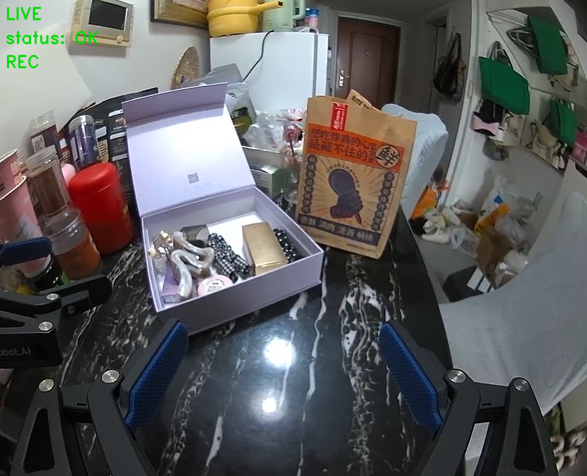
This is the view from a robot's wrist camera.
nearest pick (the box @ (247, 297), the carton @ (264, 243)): the box
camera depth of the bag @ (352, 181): 36.4 cm
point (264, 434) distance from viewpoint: 19.8 cm
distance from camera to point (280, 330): 30.3 cm
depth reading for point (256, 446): 18.7 cm
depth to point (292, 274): 32.5 cm
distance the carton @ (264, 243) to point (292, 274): 7.2 cm
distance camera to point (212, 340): 28.5 cm
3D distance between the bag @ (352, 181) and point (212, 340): 28.9 cm
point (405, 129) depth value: 29.4 cm
